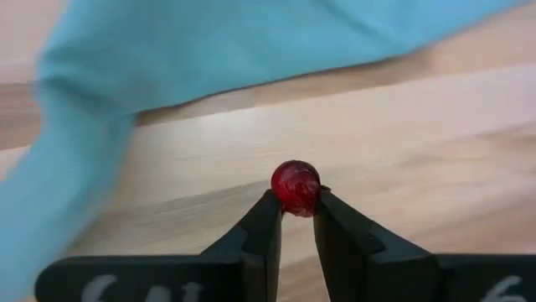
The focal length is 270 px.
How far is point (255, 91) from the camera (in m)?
0.169
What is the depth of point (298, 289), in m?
0.169
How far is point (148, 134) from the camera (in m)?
0.158
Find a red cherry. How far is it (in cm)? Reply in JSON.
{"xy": [296, 188], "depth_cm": 9.7}
